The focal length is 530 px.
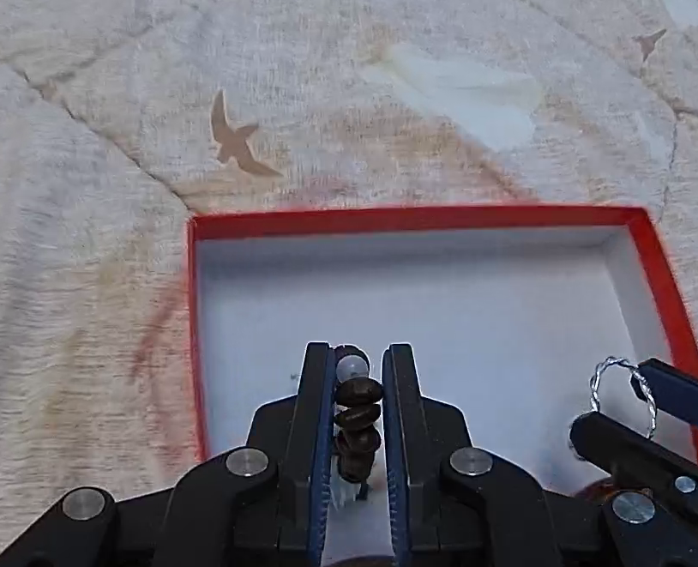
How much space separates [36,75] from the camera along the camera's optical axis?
0.731 feet

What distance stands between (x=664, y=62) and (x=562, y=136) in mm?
186

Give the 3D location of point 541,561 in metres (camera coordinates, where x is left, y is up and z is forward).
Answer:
(-0.024, -0.037, 0.059)

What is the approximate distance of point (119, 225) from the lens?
196 millimetres

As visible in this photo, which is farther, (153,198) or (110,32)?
(110,32)

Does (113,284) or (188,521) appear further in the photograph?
(113,284)

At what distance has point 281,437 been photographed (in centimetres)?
9.1

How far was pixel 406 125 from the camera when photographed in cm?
24.9

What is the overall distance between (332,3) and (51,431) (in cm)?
28.3

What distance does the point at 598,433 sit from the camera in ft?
0.531

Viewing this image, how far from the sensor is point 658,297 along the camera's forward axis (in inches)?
8.63

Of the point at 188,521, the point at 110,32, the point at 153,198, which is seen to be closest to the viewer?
the point at 188,521

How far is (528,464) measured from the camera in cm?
19.9

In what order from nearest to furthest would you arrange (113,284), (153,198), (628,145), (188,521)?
1. (188,521)
2. (113,284)
3. (153,198)
4. (628,145)

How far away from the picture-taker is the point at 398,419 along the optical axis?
0.096m

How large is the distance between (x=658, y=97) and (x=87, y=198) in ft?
1.241

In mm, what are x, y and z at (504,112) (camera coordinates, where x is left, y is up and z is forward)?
(-86, 93, 273)

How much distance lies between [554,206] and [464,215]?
0.043 m

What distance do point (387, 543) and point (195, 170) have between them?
16.7cm

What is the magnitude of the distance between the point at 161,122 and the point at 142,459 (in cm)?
14.7

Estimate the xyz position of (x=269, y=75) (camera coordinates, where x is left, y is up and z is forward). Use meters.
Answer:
(0.041, 0.106, 0.256)

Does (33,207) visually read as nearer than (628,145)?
Yes

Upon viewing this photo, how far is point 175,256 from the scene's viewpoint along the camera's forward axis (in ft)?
0.642
